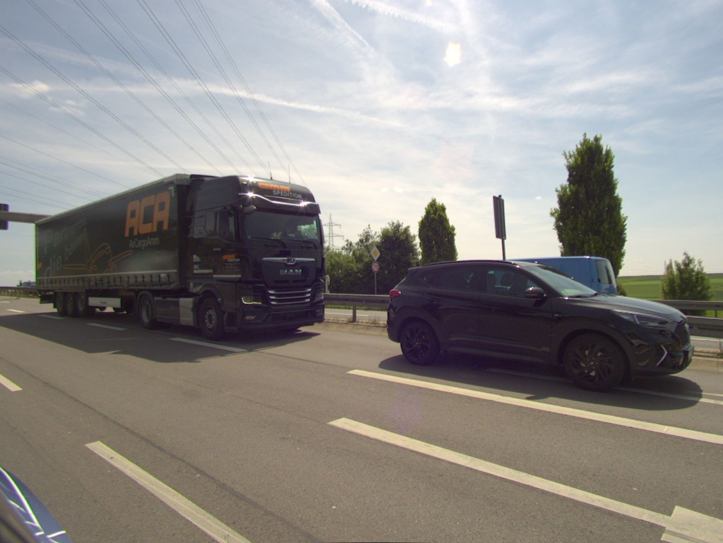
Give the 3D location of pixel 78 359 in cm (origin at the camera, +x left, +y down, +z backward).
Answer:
(523, 159, -854)

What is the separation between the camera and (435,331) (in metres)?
7.04

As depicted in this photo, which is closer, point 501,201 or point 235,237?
point 501,201

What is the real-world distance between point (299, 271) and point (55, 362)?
4.94m

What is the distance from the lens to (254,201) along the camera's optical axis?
32.4 ft

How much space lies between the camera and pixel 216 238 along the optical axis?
10184mm

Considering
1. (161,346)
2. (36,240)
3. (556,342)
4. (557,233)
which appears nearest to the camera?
(556,342)

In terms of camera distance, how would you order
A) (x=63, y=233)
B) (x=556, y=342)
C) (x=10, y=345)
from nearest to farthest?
(x=556, y=342) < (x=10, y=345) < (x=63, y=233)

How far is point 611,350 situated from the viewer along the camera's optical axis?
5.52 m

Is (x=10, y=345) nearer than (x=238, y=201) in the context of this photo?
No

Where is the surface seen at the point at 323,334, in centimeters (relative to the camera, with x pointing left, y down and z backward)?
(93, 152, -1123)

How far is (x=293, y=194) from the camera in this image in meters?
10.9

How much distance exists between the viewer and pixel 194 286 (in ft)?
35.5

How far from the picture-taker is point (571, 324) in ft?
18.2

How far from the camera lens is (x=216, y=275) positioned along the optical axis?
10.2 meters

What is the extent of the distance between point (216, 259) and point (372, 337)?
392cm

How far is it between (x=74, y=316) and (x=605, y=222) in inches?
957

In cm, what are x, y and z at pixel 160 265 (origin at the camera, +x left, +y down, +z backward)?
(531, -15, -1213)

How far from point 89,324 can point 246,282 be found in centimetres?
887

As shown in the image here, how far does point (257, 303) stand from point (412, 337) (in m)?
4.08

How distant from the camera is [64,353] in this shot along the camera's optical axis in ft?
30.5

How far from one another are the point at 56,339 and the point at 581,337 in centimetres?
1211

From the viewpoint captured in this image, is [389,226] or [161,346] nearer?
[161,346]
